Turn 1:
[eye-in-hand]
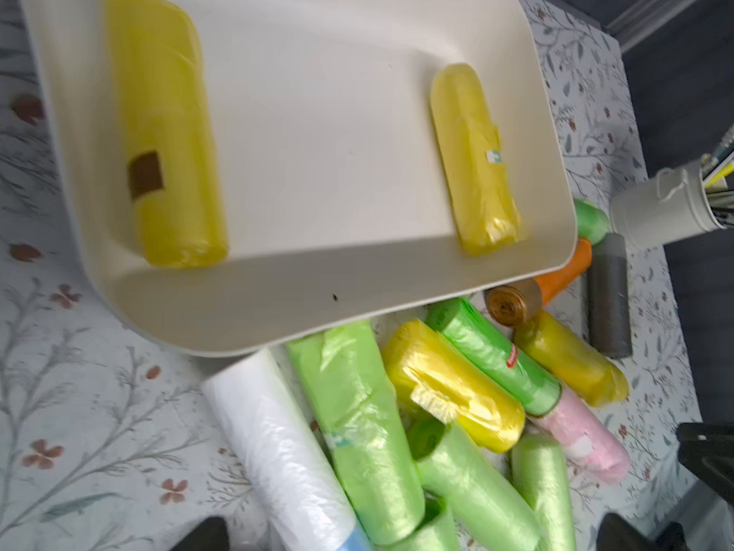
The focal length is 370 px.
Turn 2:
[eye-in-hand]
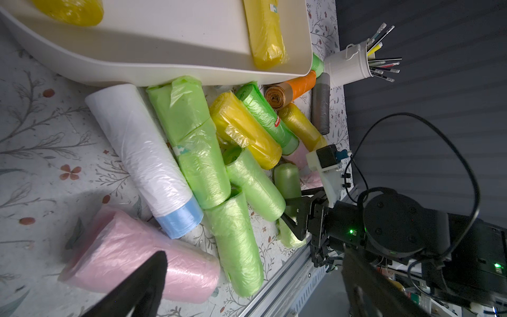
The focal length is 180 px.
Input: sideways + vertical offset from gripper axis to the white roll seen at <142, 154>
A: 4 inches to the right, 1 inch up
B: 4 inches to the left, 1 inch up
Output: B
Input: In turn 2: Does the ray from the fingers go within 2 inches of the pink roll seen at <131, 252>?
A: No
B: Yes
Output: A
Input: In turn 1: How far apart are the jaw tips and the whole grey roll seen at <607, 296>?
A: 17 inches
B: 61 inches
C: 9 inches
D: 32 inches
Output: A
